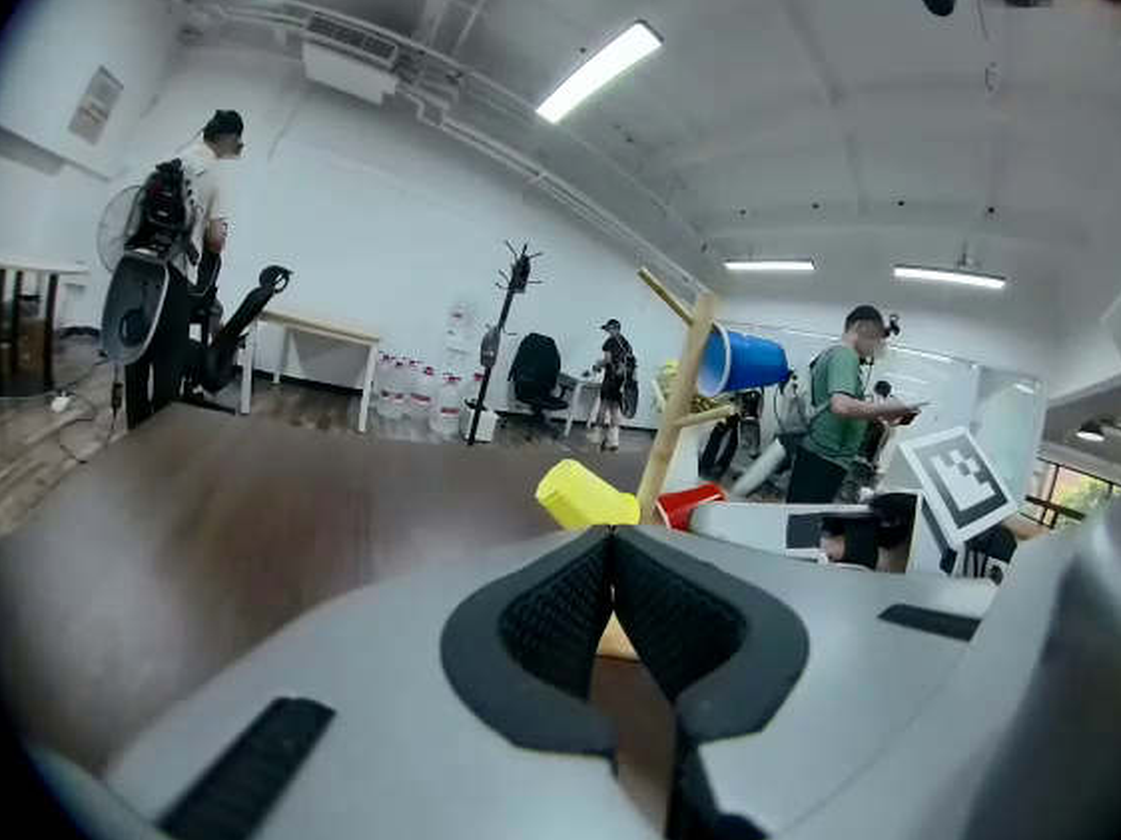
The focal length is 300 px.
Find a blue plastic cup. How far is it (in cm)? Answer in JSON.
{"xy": [737, 362], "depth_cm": 24.4}
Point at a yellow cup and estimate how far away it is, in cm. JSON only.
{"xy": [569, 503], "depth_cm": 24.1}
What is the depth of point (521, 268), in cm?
218.8
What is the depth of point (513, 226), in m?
3.079
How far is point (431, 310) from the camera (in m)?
2.748
